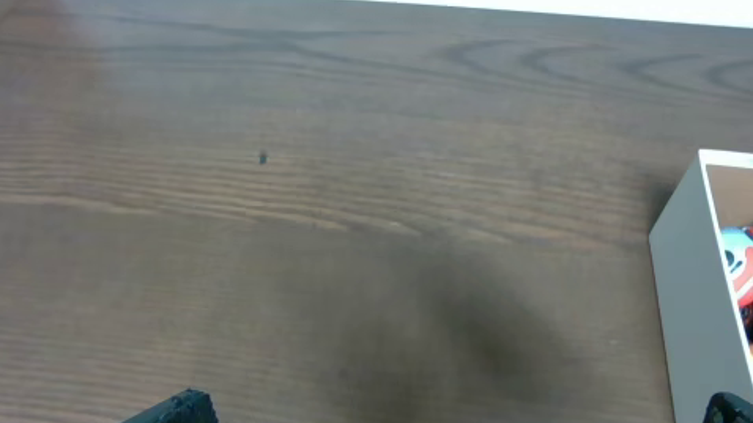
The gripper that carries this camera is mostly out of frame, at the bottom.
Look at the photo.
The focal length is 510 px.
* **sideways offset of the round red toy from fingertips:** Right: 7.6 inches.
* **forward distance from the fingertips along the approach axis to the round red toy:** 8.7 inches.
